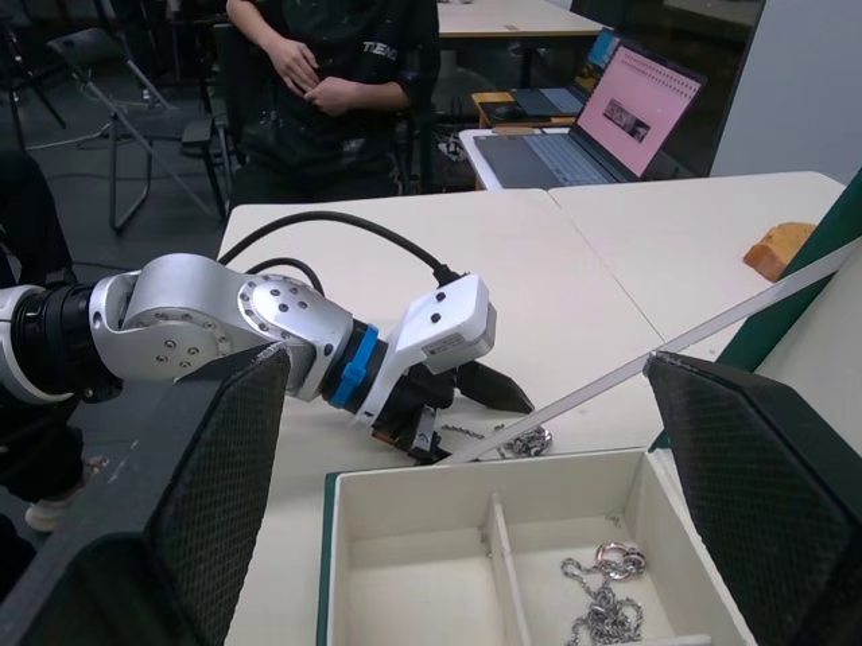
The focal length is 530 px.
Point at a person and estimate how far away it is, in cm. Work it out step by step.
Location: (336, 67)
Opposite edges: (226, 102), (430, 102)
Size in pixels = 430 − 226 = 204 px
Physical size ≈ 49.7 cm
Depth = focal length × physical size / size in pixels = 530 × 49.7 / 204 = 129.1 cm
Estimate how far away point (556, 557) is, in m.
0.28
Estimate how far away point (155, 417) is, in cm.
6.9
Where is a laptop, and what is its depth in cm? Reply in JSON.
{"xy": [633, 113], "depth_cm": 103.5}
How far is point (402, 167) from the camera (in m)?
1.43
